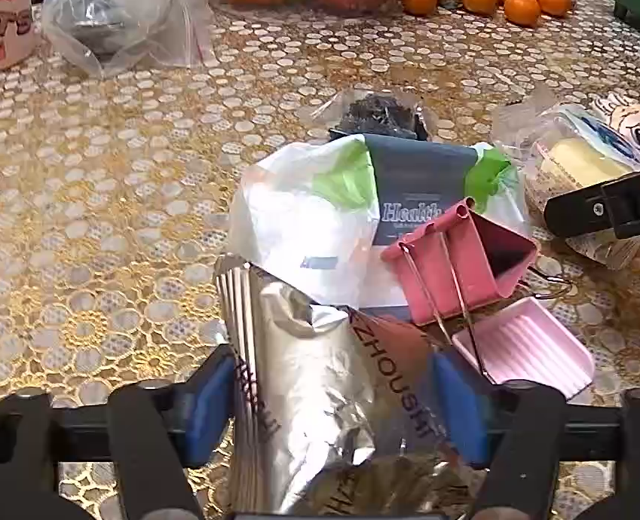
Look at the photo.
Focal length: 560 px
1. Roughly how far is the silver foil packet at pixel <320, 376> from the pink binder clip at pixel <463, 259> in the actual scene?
Roughly 7.7 cm in a straight line.
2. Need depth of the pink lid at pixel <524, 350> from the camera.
I'd say 20.0 cm.
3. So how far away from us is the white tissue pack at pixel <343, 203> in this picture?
I'd say 19.8 cm.
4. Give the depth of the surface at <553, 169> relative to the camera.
The surface at <553, 169> sits about 23.4 cm away.
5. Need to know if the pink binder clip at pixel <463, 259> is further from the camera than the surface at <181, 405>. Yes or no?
yes
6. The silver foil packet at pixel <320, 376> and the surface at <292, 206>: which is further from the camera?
Looks like the surface at <292, 206>.
